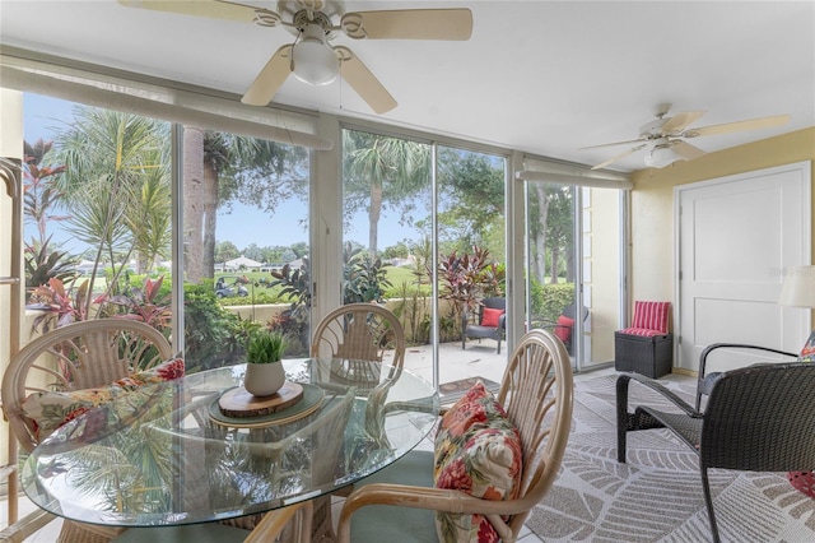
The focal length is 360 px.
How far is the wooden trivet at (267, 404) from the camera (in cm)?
128.7
